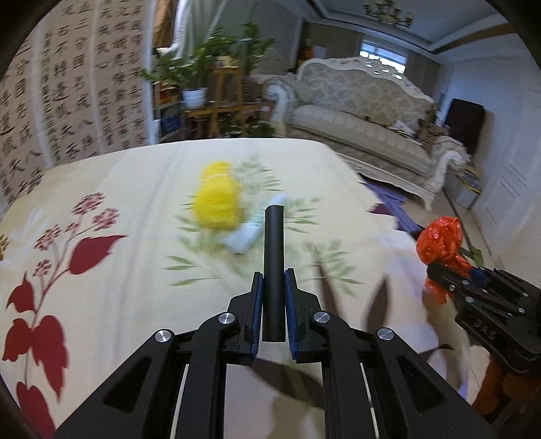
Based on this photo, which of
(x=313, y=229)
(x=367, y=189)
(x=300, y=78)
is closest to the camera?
(x=313, y=229)

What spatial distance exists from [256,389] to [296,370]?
3.2cm

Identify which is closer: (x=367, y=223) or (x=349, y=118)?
(x=367, y=223)

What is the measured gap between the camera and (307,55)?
3.69 metres

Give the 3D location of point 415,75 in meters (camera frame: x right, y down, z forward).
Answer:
(3.675, -3.939, 3.311)

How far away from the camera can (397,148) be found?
1344mm

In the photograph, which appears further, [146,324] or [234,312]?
[146,324]

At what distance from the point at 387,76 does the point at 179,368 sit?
2616 mm

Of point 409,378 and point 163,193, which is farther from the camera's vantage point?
point 163,193

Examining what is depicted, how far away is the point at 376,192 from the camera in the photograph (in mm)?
1534

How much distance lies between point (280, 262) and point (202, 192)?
10.8 centimetres

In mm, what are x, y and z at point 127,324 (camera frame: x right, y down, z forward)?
(-120, 80, 125)

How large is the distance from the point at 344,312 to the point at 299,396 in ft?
0.27

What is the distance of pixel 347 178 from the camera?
13.22 inches

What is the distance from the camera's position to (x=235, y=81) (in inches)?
44.06

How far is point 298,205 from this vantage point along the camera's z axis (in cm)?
26.4

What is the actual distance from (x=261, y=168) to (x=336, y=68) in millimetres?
2261

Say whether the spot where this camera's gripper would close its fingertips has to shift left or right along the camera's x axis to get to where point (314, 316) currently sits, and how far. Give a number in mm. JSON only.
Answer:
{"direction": "right", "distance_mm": 17}

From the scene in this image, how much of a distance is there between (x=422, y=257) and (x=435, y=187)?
177.9 cm

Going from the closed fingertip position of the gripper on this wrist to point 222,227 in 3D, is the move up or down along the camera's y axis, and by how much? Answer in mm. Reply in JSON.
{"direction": "up", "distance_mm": 34}

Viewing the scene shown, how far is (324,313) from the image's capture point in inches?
3.17

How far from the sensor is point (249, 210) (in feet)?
0.81

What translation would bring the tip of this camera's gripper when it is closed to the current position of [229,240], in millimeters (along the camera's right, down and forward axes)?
(-43, -22, 71)

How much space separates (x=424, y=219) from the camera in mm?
1422

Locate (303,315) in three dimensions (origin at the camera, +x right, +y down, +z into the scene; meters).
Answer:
(0.013, 0.038, 0.083)

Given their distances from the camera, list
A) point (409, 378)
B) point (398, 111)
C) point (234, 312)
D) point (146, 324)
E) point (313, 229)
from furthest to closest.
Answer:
1. point (398, 111)
2. point (313, 229)
3. point (146, 324)
4. point (234, 312)
5. point (409, 378)

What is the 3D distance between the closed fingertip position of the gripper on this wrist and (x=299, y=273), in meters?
0.07
